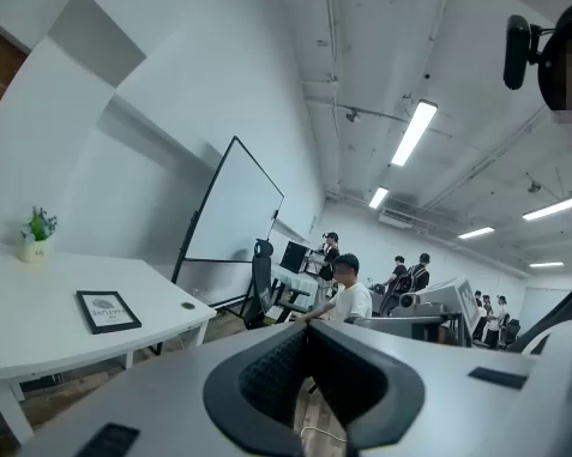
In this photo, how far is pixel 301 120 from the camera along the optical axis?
2429 mm

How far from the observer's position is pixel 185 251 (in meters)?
1.094

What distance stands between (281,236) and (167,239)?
2.383m

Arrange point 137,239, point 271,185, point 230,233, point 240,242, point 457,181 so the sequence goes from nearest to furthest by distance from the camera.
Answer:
point 137,239
point 230,233
point 240,242
point 271,185
point 457,181

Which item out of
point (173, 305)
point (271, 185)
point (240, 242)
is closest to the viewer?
point (173, 305)

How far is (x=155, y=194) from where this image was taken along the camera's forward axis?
3.530 feet

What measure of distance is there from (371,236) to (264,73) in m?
5.097

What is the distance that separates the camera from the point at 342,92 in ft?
6.406

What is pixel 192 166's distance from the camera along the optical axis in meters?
1.281

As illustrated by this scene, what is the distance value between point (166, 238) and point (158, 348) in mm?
797

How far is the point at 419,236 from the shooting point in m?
4.867

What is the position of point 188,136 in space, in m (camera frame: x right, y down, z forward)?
(-0.613, -0.574, 1.009)

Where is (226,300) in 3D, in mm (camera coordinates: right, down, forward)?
(-814, 957, 2293)

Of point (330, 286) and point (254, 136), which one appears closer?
point (254, 136)

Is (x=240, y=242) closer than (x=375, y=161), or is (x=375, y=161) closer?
(x=240, y=242)

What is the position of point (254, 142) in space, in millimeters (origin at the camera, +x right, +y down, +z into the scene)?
(-310, -833, 1660)

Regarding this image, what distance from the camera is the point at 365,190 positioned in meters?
4.624

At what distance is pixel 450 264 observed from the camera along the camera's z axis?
4.451m

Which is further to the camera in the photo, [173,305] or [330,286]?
[330,286]

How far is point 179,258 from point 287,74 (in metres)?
2.091

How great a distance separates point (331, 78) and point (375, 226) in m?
4.562

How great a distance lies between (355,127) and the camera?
103.06 inches

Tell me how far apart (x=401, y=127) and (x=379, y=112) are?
510 mm
